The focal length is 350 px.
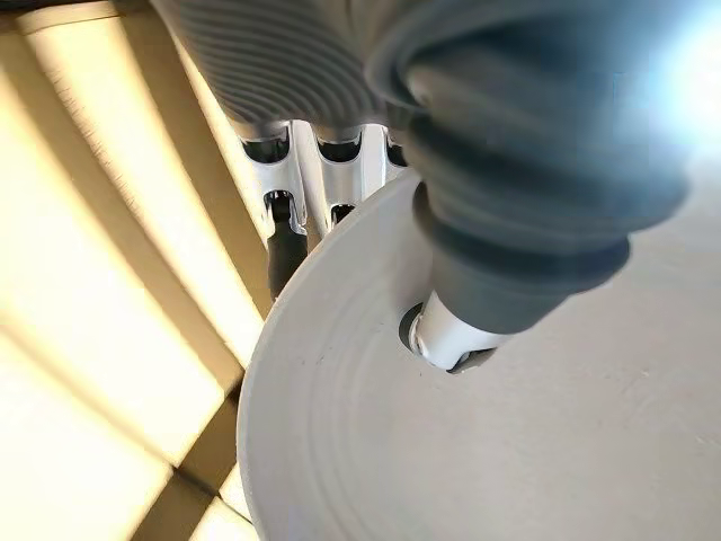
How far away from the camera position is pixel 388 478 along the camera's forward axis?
0.463 ft

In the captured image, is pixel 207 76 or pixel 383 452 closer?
pixel 207 76

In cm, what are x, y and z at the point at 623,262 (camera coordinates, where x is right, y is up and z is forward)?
(5.2, 0.6, 7.2)

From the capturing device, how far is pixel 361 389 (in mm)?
136

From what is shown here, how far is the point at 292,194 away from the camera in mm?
147

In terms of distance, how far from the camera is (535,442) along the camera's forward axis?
0.446 ft

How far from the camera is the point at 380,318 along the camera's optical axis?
126mm

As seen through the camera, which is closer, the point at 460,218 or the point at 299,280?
the point at 460,218

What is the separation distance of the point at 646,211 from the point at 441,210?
0.110ft

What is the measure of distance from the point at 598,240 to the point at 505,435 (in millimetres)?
100

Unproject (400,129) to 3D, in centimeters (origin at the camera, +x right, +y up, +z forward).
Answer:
(0.8, 4.2, 9.1)

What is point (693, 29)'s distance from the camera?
0.155 feet

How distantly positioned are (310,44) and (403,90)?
0.086 ft

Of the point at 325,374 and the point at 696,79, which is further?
the point at 325,374

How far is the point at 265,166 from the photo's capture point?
5.28 inches

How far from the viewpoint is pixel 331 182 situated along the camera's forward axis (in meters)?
0.158

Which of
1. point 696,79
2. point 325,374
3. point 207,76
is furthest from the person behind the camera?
point 325,374

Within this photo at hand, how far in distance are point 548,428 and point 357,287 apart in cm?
9.2

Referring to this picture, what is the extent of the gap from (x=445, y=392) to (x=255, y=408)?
2.83 inches

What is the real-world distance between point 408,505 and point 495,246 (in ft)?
0.395

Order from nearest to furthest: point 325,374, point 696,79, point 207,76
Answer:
point 696,79 < point 207,76 < point 325,374

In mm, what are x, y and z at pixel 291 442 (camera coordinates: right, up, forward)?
(-27, -53, 125)

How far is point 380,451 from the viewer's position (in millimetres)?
141
